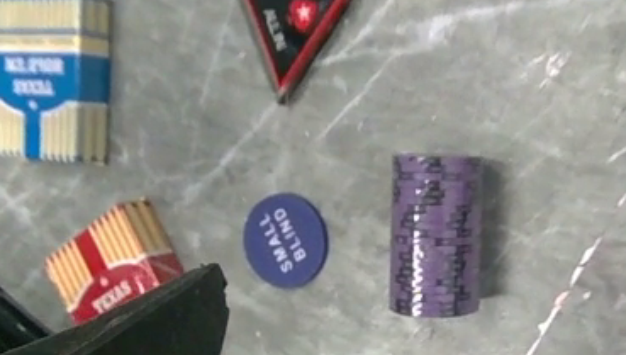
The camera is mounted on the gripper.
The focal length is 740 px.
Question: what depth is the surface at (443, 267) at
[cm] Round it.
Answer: Approximately 30 centimetres.

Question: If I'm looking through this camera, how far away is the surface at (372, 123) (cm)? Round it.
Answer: It's roughly 36 centimetres from the lens.

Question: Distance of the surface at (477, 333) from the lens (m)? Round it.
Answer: I'd estimate 0.33 metres.

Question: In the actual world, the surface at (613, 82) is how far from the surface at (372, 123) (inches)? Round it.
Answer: Just about 5 inches.

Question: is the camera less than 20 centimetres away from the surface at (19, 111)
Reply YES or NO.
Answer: NO

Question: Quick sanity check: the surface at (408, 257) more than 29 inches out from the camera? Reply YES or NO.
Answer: NO

